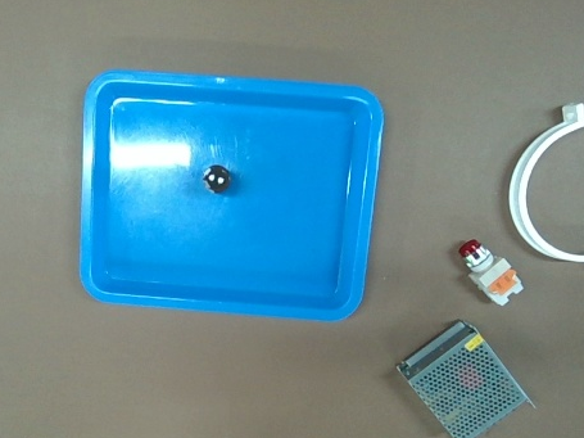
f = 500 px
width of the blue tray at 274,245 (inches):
13.2
